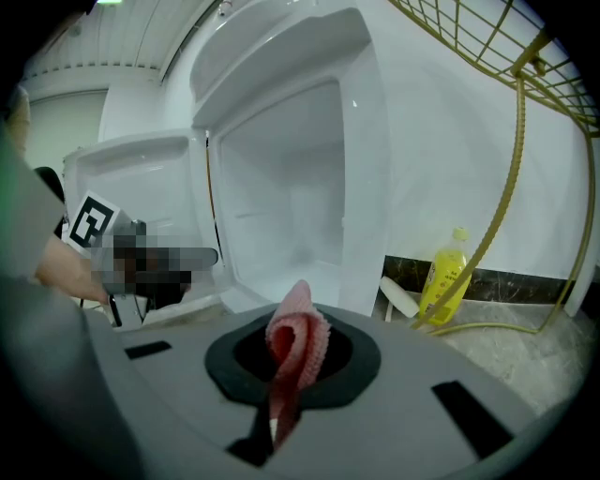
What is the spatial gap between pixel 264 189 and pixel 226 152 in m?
0.116

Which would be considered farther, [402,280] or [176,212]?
[402,280]

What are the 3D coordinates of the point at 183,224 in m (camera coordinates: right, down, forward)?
(-0.234, -0.023, 0.236)

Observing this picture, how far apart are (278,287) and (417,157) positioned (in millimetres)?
418

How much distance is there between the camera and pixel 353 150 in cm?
10.2

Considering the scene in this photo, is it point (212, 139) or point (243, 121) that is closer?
point (243, 121)

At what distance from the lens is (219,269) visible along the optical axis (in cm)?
28.0

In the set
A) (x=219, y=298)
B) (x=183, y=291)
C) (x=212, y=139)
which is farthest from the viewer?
(x=219, y=298)

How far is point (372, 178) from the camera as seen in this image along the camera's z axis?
0.334 feet

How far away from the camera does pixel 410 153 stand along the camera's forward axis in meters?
0.236

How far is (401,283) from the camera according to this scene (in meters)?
0.324

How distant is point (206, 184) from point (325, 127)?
0.236m

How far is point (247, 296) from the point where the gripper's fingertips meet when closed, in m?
0.209

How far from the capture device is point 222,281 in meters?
0.285

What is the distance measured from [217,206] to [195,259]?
0.424 ft

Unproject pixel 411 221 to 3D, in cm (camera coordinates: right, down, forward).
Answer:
(25.6, -3.3, 27.6)

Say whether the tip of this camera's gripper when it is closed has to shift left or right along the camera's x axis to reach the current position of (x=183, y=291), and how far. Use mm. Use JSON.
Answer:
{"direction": "left", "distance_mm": 162}

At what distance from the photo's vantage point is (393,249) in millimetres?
321

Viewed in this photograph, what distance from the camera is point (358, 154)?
3.96 inches

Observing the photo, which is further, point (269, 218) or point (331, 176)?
point (269, 218)

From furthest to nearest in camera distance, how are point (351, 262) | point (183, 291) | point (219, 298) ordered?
point (219, 298) > point (183, 291) > point (351, 262)

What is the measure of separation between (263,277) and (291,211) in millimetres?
179

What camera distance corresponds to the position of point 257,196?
30.1 centimetres

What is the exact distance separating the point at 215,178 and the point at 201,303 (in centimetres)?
28.6

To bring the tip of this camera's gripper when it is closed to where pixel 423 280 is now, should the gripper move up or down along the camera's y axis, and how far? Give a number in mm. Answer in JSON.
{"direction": "down", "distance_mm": 63}

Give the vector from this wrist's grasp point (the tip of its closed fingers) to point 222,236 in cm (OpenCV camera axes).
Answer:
(-15.2, -5.2, 16.2)

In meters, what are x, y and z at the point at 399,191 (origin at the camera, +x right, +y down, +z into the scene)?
(0.228, -0.102, 0.277)
